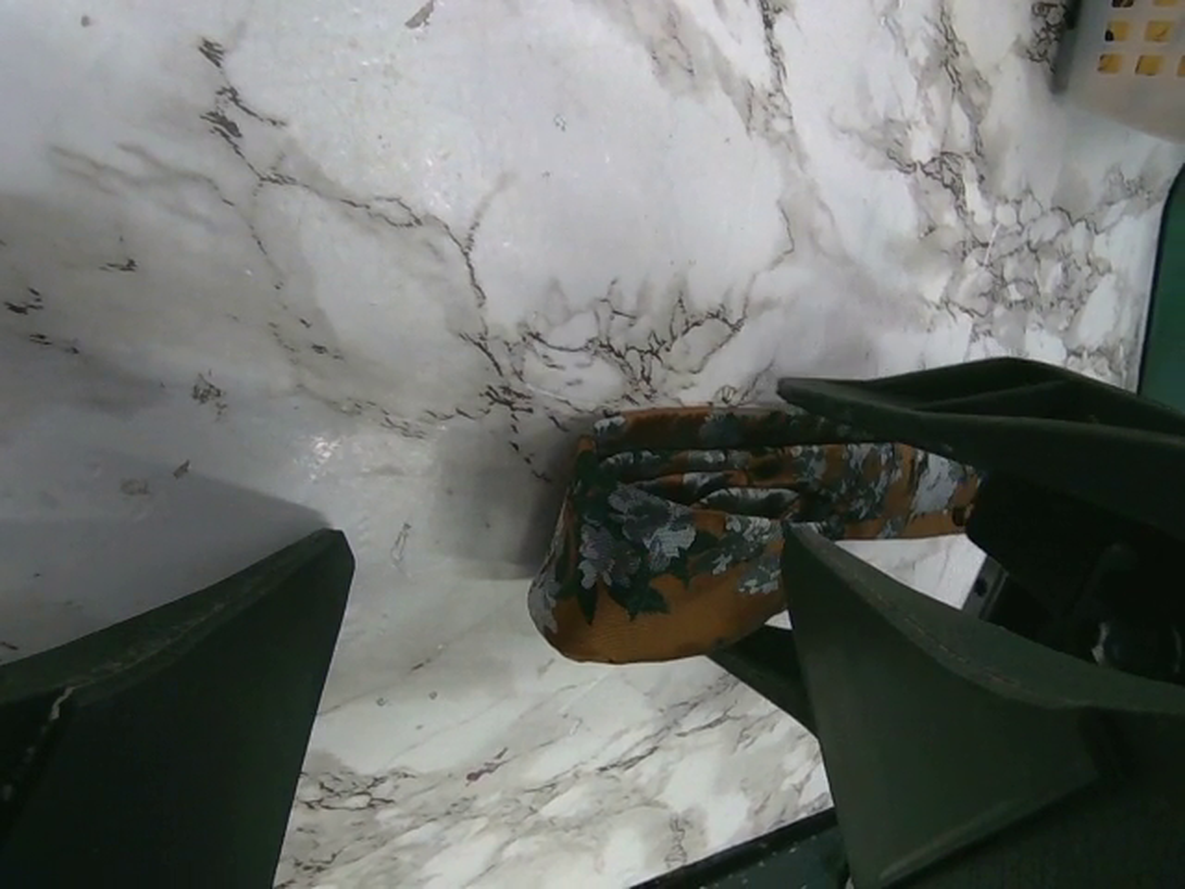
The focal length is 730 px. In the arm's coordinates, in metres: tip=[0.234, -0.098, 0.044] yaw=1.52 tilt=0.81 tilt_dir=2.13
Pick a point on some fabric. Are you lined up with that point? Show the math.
Fabric: pixel (663, 556)
Where the gripper would land if lowered straight down: (478, 487)
Offset right in the image ≈ 0.020 m
Offset up in the image ≈ -0.008 m
Image right, in the arm's axes = (cos(yaw), sin(yaw)) = (cos(1.52), sin(1.52)) = (0.051, 0.999)
Image up, in the arm's axes = (-sin(yaw), cos(yaw)) = (-0.999, 0.051)
Move = offset right · image right + offset up · image up = 0.020 · (0.051, 0.999) + (-0.008) · (-0.999, 0.051) = (0.009, 0.020) m
New position = tip + move = (0.234, -0.098) + (0.009, 0.020) = (0.243, -0.078) m
Length of the move = √(0.009² + 0.020²) = 0.022 m
Lined up (within 0.02 m)? 0.022 ≥ 0.02, so no
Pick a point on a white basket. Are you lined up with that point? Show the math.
White basket: pixel (1121, 60)
Where the gripper would land if lowered straight down: (478, 487)
Offset right in the image ≈ 0.256 m
Offset up in the image ≈ 0.098 m
Image right, in the arm's axes = (cos(yaw), sin(yaw)) = (cos(1.52), sin(1.52)) = (0.051, 0.999)
Image up, in the arm's axes = (-sin(yaw), cos(yaw)) = (-0.999, 0.051)
Move = offset right · image right + offset up · image up = 0.256 · (0.051, 0.999) + 0.098 · (-0.999, 0.051) = (-0.085, 0.261) m
New position = tip + move = (0.234, -0.098) + (-0.085, 0.261) = (0.149, 0.163) m
Length of the move = √((-0.085)² + 0.261²) = 0.274 m
Lined up (within 0.02 m)? 0.274 ≥ 0.02, so no
